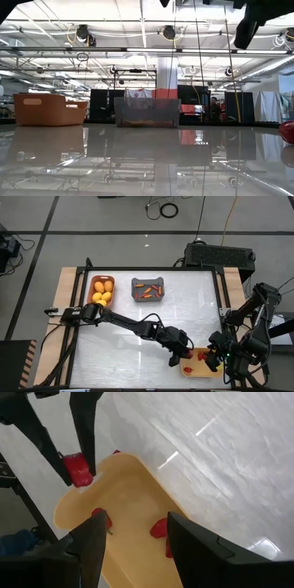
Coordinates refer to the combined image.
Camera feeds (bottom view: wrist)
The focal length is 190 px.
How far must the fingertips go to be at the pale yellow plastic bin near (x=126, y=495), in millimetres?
205 mm.
